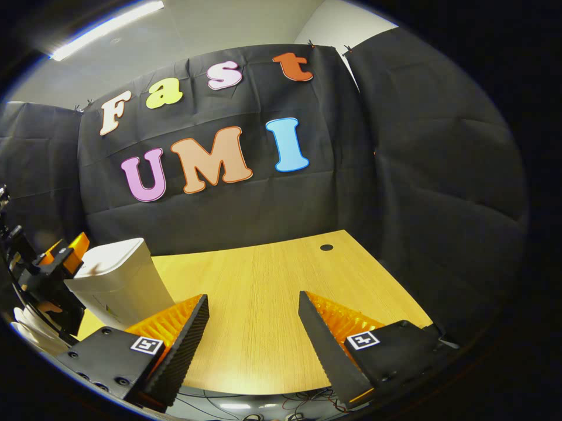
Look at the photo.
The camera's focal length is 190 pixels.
Q: Would you say the wooden table near (x=274, y=280) is behind the surface at (x=219, y=112), depth-wise, from the camera's view?
A: Nope
Q: What distance is the surface at (x=288, y=151) from the camera at?
A: Depth: 33.5 inches.
Q: For this image, determine the depth of the surface at (x=196, y=92).
A: I'd estimate 30.0 inches.
Q: Please tell me the depth of the surface at (x=175, y=217) as seen from the camera.
A: Maybe 33.5 inches.
Q: distance from camera to the surface at (x=113, y=240)?
A: 32.8 inches.
Q: How far into the scene is the surface at (x=137, y=131), counting from the camera?
A: About 29.6 inches.
Q: What is the depth value of the surface at (x=284, y=199)?
A: Roughly 34.8 inches from the viewpoint.
